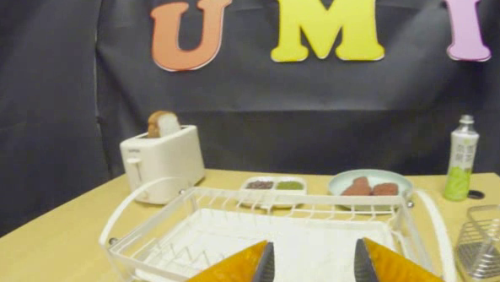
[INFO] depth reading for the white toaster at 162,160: 22 in
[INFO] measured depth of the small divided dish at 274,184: 26 in
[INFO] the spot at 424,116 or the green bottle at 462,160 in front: The green bottle at 462,160
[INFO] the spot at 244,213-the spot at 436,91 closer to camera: The spot at 244,213
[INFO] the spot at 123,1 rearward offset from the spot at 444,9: 12 in
